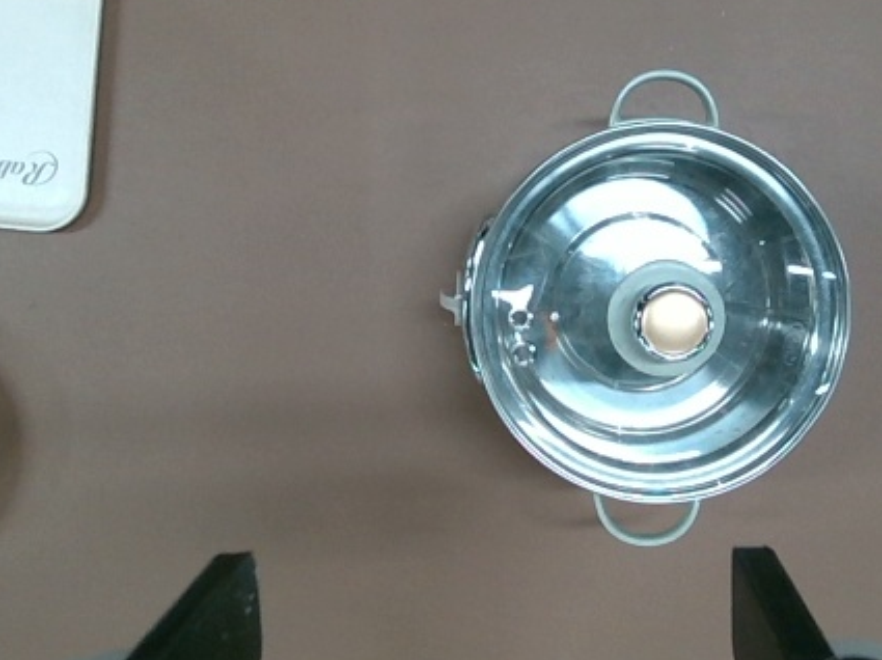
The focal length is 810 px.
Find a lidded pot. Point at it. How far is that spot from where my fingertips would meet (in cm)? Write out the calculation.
Where the fingertips would meet: pixel (496, 563), depth ≈ 16.4 cm
Lidded pot: pixel (663, 322), depth ≈ 45.7 cm
Ahead = object depth − fingertip depth = 45.7 − 16.4 = 29.3 cm
Right of the fingertips ≈ 7.6 cm
Down from the fingertips ≈ -3.0 cm
Total distance = √(ahead² + right² + down²) = √(29.3² + 7.6² + (-3.0)²) = 30.4 cm
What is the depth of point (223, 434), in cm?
63.4
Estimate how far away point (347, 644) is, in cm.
64.0
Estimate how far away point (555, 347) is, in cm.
57.3
